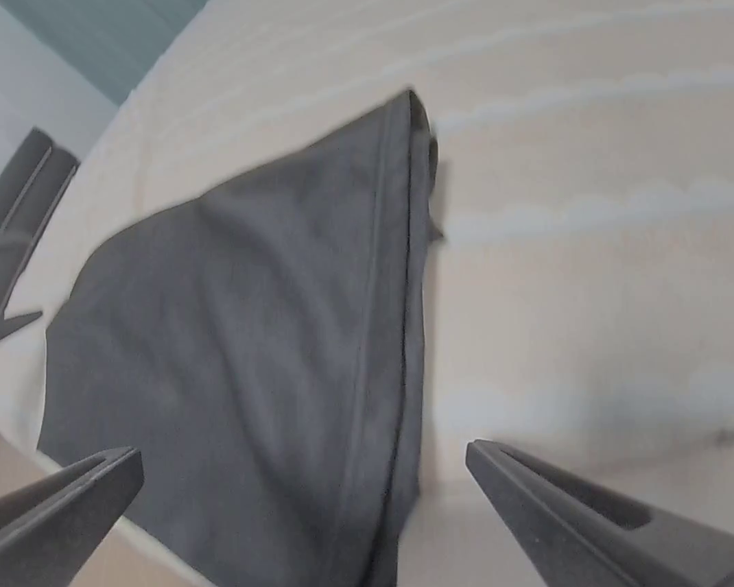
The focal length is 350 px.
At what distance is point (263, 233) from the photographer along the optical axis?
0.173 m

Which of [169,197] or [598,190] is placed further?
[169,197]

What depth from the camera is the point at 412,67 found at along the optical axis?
0.747 feet

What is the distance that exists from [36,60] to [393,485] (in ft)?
8.242

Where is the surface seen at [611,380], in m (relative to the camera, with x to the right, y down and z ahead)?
(0.083, 0.029, 0.111)

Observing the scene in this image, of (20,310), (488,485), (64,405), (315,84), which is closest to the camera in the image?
(488,485)

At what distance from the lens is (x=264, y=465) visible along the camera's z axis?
5.16 inches

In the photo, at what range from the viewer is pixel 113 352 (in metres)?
0.191

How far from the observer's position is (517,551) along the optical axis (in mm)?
99

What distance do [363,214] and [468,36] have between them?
0.588 ft

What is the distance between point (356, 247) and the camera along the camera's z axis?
15.1 centimetres

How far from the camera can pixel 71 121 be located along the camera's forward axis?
1.464 m

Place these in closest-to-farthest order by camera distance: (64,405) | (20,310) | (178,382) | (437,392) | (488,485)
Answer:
(488,485) < (437,392) < (178,382) < (64,405) < (20,310)

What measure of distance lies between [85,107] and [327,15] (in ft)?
7.081

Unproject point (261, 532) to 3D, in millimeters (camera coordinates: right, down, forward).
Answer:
(-37, 94, 121)

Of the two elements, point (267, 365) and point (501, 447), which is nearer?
point (501, 447)

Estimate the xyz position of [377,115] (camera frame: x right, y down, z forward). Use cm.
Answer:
(0.8, -9.2, 17.4)

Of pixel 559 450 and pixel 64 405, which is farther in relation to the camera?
pixel 64 405

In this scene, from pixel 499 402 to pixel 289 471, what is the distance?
81 mm

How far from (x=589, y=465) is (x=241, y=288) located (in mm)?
160

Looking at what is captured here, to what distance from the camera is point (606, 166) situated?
0.143 m

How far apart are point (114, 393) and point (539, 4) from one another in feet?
1.295

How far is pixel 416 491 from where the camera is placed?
110 millimetres
